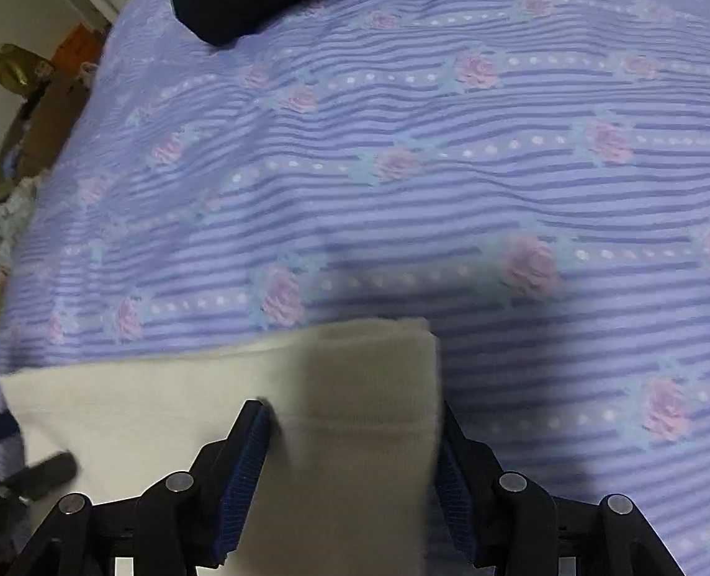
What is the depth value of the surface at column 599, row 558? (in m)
0.049 meters
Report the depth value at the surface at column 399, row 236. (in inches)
5.3 inches
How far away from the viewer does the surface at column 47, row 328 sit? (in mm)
194 millimeters
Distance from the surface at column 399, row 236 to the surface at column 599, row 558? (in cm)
11.7 centimeters
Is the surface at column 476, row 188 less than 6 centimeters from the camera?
nope
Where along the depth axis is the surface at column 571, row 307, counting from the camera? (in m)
0.109 meters
